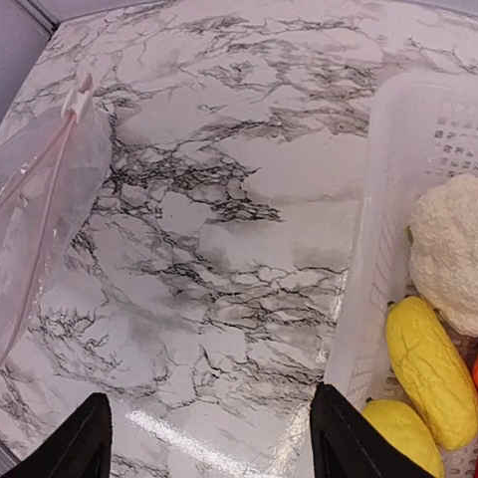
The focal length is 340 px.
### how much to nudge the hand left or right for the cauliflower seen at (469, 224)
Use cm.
Maybe 16.5cm right.

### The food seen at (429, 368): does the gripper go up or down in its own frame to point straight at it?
Shift down.

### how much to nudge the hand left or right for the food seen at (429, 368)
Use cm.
Maybe 14.5cm right.

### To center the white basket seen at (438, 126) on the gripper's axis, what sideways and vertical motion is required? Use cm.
Move 16.8cm right and 7.1cm up.

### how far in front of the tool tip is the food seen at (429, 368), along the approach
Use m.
Close to 0.060m.

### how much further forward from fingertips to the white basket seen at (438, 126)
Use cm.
Something like 15.0cm.

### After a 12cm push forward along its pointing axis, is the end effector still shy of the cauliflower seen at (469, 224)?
no

